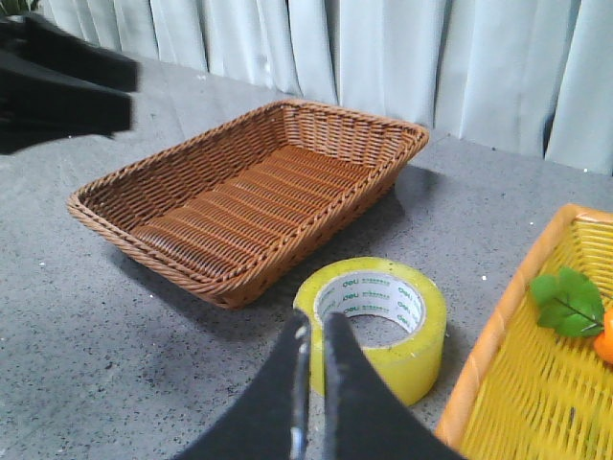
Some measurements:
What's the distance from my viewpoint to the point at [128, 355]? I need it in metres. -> Maybe 0.380 metres.
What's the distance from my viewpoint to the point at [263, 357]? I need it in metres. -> Maybe 0.369 metres.
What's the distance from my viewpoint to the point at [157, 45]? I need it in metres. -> Maybe 1.098 metres.
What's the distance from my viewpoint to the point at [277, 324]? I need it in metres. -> Maybe 0.398 metres.
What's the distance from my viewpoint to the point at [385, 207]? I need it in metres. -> Maybe 0.536 metres.
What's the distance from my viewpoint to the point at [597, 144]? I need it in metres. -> Maybe 0.554 metres.
